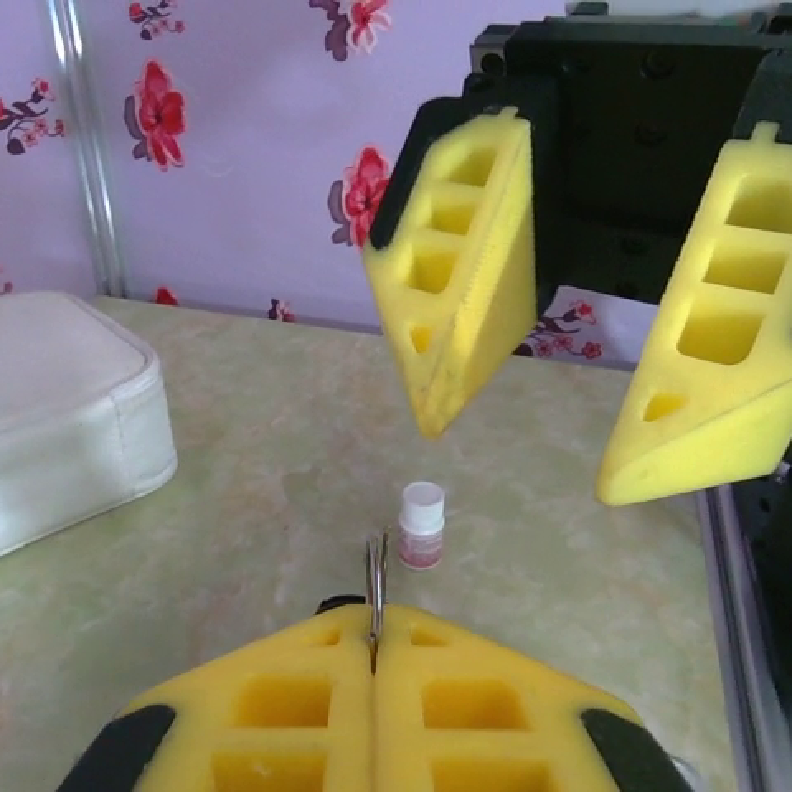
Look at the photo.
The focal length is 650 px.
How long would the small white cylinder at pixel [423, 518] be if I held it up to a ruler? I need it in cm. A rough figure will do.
6cm
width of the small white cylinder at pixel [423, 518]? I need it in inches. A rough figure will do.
1in
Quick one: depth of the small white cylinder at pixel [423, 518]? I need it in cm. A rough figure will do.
39cm
